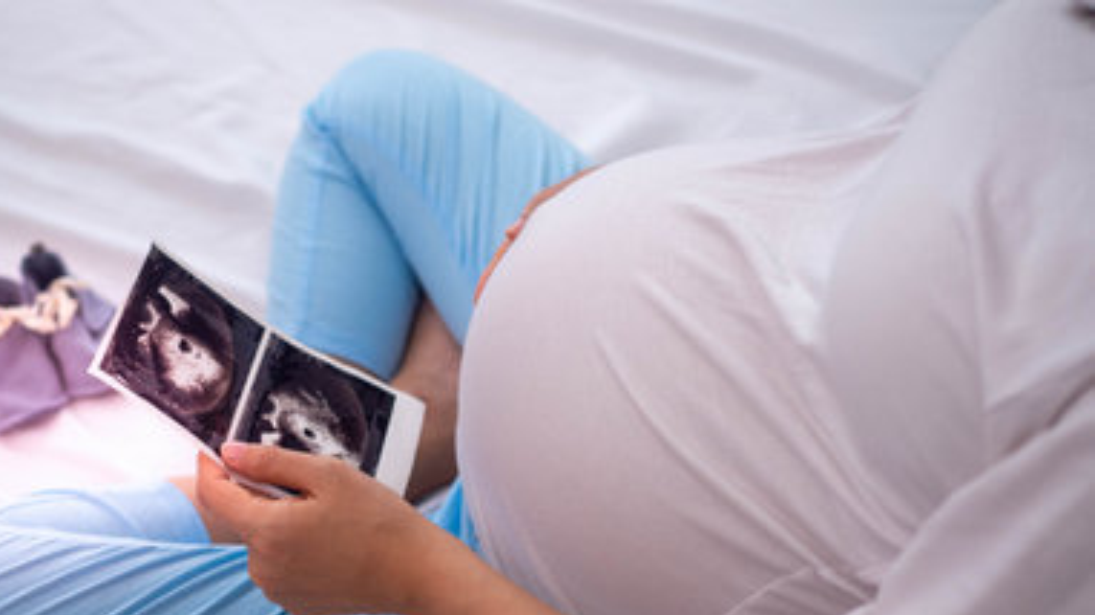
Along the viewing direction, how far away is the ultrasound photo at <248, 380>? 63.8 centimetres
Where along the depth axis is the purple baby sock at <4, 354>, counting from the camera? 83.6 centimetres
